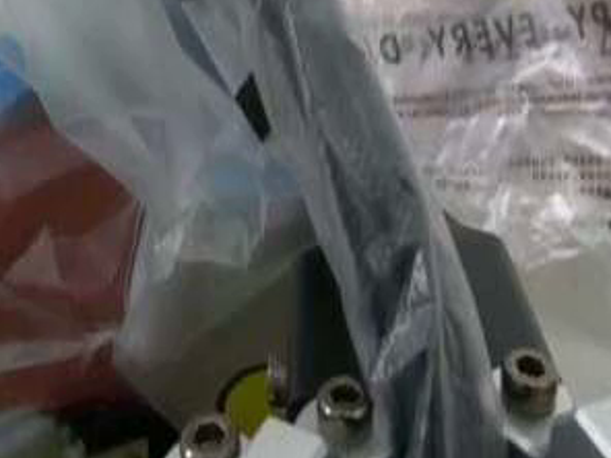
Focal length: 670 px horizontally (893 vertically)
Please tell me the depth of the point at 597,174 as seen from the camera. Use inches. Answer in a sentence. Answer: I'd estimate 14.6 in.
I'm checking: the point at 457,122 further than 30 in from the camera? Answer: No.
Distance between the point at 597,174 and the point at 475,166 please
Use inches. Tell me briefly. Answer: Straight line: 2.8 in.
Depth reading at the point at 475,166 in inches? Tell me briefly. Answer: Around 16.1 in.
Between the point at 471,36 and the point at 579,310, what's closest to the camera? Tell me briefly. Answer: The point at 471,36.
